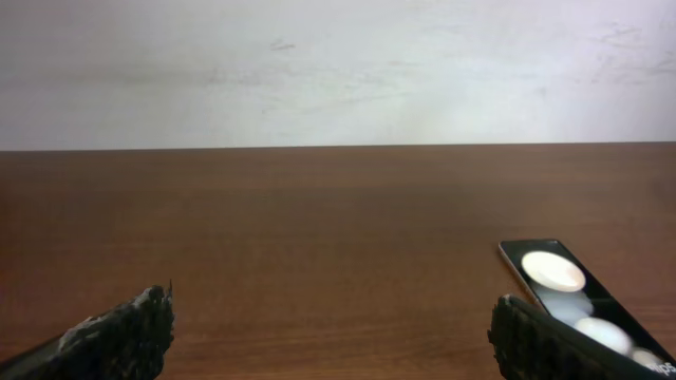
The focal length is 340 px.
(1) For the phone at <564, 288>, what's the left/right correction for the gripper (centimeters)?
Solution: right: 21.6 centimeters
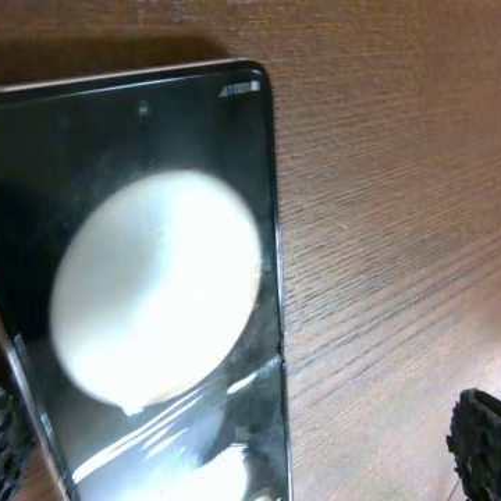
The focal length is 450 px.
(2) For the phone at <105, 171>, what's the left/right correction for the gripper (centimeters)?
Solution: left: 2.7 centimeters
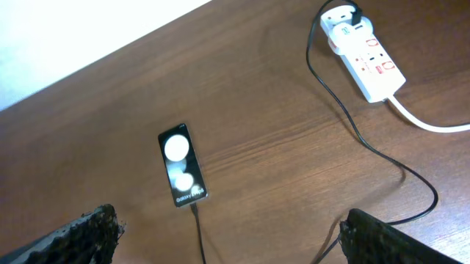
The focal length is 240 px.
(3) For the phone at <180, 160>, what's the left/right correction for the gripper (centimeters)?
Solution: left: 11.2 centimeters
